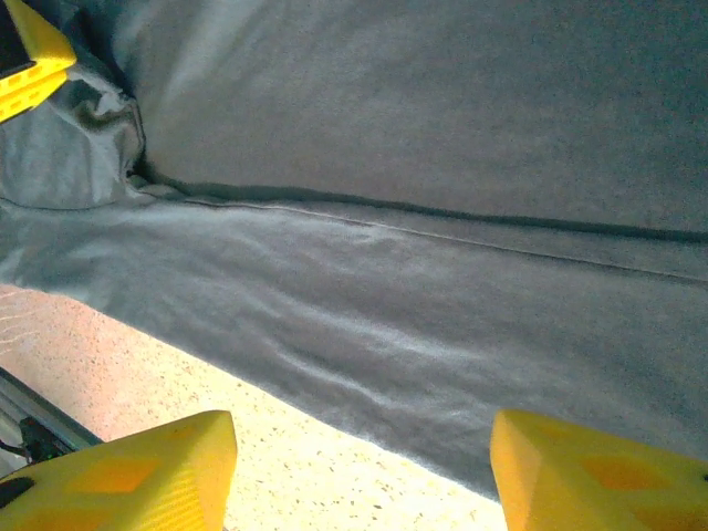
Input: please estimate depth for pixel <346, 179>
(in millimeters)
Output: about 207 millimeters
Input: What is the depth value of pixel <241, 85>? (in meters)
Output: about 0.230 meters
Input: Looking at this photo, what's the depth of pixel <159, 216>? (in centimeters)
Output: about 29.4 centimeters
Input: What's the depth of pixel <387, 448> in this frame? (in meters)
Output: about 0.229 meters
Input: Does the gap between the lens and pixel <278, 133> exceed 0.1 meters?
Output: yep
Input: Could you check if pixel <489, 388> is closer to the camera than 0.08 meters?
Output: nope
